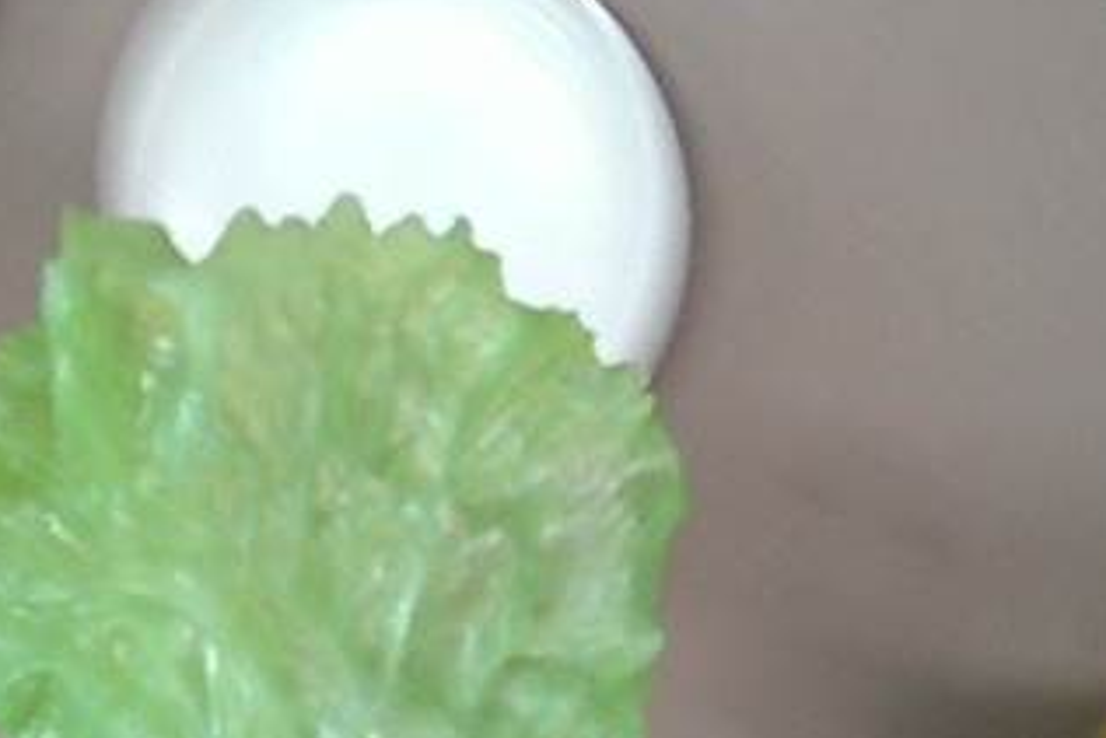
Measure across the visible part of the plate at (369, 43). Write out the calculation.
True size ≈ 19.8 cm
Opposite edges: (134, 30), (680, 168)
Size in the image = sqrt((680 - 134)^2 + (168 - 30)^2) = 563 px
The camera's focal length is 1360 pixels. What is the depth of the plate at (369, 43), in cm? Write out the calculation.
Depth = focal length * true size / size in the image = 1360 * 19.8 / 563 = 47.8 cm
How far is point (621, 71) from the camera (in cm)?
42.0
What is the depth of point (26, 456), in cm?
14.0
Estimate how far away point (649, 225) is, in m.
0.44
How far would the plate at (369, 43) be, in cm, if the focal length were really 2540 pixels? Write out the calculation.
Depth = focal length * true size / size in the image = 2540 * 19.8 / 563 = 89.3 cm
